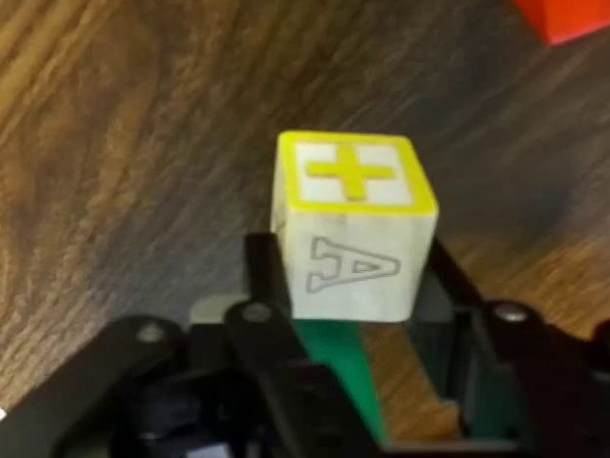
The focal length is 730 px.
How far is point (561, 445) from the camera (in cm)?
8.8
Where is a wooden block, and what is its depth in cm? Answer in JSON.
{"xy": [353, 198], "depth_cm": 14.5}
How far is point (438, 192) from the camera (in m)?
0.20
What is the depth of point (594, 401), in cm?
9.6
